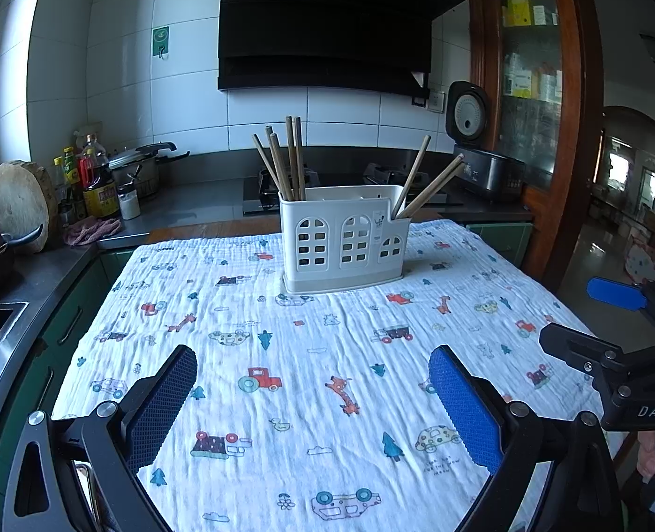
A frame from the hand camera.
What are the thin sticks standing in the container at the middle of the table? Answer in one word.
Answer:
Chopsticks
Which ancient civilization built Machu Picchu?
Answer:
The Inca
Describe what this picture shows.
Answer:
Robot grippers with blue pads reach toward a kitchen table covered with a patterned cloth, where a white holder has chopsticks standing in it.
Depth check: is the white plastic utensil holder seen at [342, 240] in front of the white cloth seen at [310, 385] from the camera's point of view?
Answer:
No.
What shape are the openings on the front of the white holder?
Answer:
Arched, like small windows
